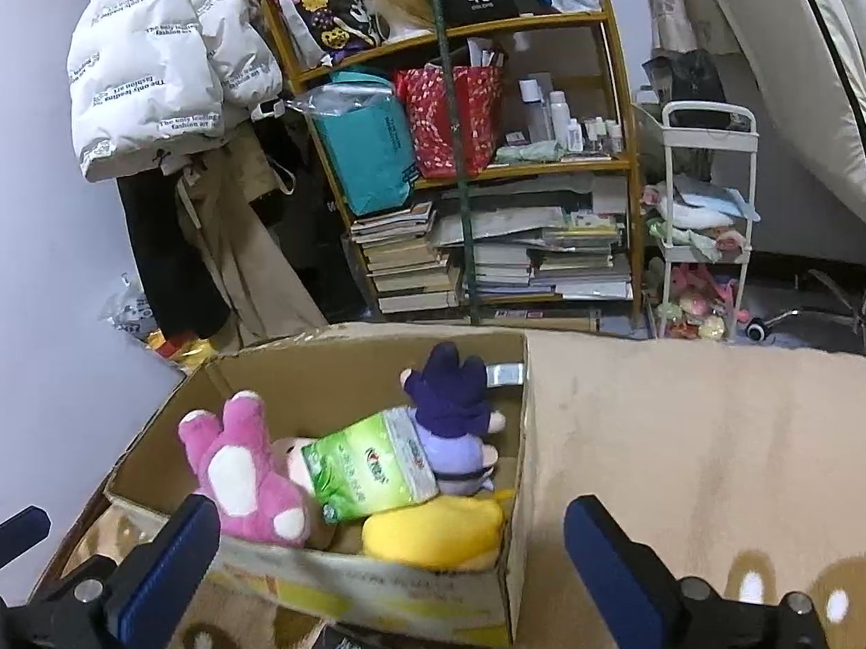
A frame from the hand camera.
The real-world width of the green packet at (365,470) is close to 5 cm.
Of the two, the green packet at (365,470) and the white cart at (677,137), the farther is the white cart.
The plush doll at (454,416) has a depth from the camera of 24 cm.
